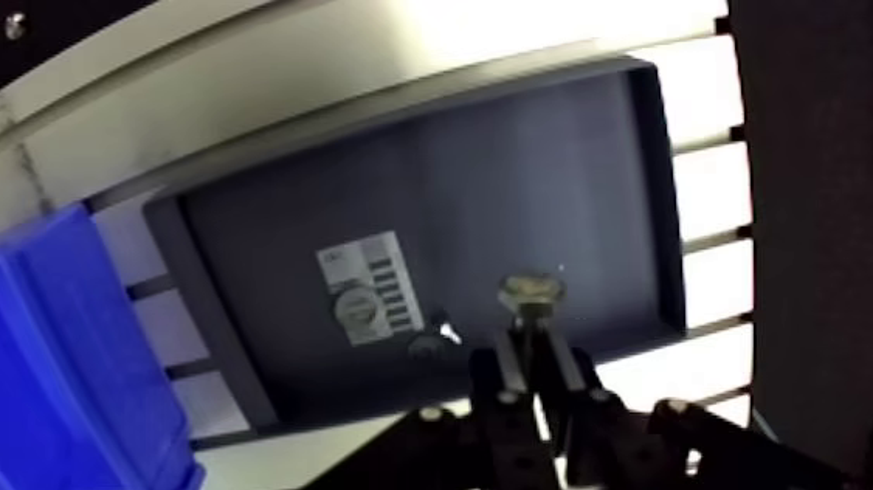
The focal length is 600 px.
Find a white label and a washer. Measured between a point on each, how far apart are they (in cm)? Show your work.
White label: pixel (372, 276), depth ≈ 26.1 cm
Washer: pixel (357, 314), depth ≈ 27.0 cm
Gap in the image plane ≈ 1.8 cm
Depth gap = 27.0 − 26.1 = 0.9 cm
Total distance = √(gap in the image plane² + depth gap²) = √(1.8² + 0.9²) = 2.0 cm
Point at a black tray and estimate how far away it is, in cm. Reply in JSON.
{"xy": [572, 202], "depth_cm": 24.5}
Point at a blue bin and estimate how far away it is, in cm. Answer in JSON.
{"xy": [33, 388], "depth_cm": 29.5}
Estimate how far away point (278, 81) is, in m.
0.227
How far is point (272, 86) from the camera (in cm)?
22.8
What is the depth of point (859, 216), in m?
1.242
